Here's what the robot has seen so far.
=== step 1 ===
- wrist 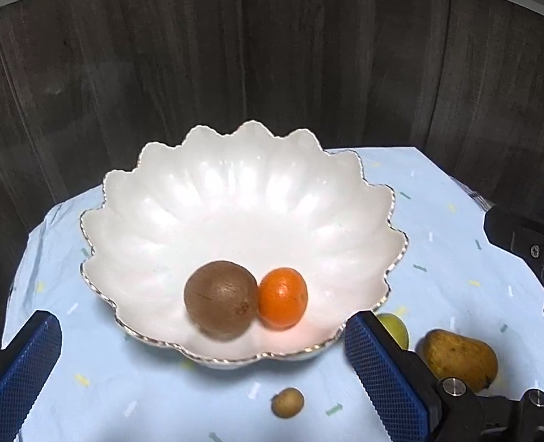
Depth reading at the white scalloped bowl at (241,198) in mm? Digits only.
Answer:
391
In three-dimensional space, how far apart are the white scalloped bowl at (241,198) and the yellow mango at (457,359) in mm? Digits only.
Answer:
277
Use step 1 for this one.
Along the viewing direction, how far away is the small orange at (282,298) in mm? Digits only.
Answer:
256
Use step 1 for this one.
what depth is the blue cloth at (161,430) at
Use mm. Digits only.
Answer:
212
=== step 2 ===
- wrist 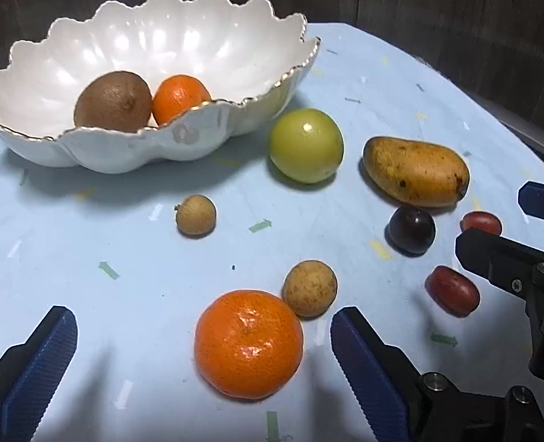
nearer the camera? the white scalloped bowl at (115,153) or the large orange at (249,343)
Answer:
large orange
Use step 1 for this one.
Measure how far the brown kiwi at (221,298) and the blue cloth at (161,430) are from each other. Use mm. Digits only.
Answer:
111
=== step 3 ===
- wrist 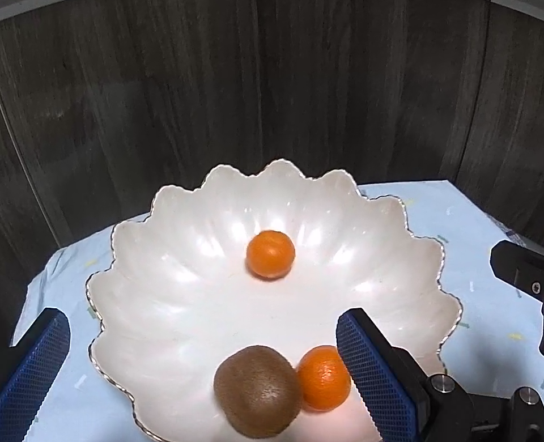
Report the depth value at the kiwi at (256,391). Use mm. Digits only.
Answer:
190
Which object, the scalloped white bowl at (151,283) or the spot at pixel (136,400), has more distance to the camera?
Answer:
scalloped white bowl at (151,283)
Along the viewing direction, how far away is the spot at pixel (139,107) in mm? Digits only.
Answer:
432
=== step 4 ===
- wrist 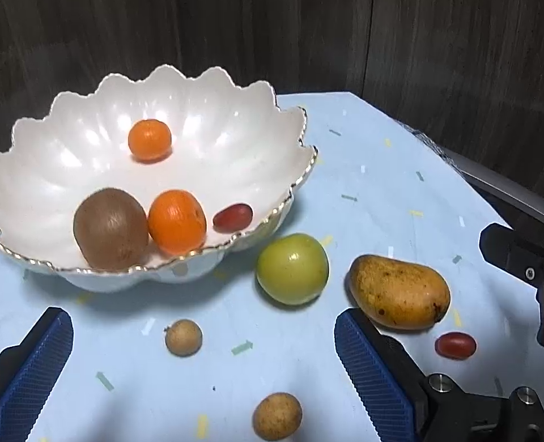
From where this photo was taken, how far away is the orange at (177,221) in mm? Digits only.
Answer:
226
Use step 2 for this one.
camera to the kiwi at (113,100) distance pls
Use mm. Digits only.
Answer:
183
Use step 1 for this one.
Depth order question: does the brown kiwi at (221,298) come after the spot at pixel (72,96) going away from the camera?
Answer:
no
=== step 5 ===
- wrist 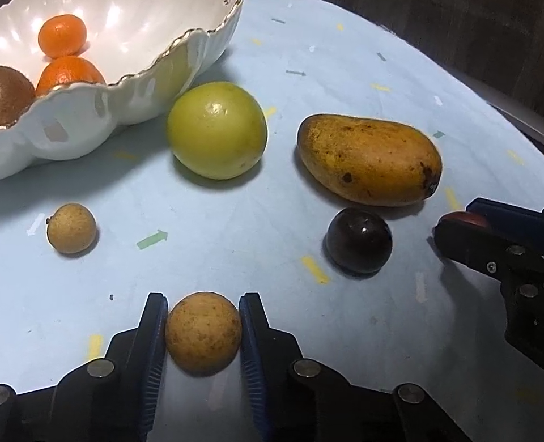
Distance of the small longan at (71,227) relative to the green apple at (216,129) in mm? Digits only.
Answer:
76
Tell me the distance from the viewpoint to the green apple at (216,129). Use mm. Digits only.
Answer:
146
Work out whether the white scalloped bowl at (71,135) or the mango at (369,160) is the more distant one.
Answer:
mango
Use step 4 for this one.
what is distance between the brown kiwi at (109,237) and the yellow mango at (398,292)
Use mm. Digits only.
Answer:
186
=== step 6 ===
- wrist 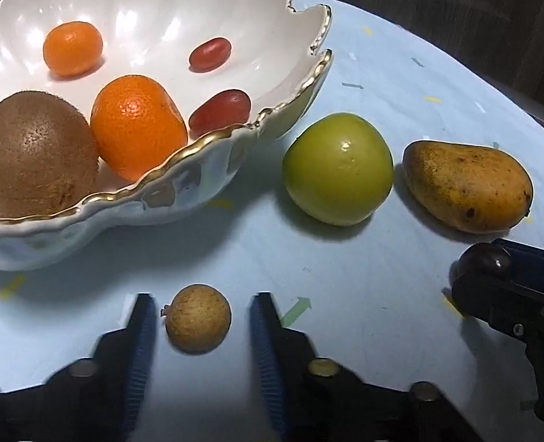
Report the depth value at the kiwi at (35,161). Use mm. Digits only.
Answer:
92
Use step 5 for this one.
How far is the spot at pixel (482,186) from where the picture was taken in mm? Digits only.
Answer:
188
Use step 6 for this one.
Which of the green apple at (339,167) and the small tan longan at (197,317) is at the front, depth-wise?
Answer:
small tan longan
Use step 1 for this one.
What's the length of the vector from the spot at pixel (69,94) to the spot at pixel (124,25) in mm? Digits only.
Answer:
131
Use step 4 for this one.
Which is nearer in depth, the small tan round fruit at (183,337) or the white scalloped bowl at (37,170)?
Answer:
small tan round fruit
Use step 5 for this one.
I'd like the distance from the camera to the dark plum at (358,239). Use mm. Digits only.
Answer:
135
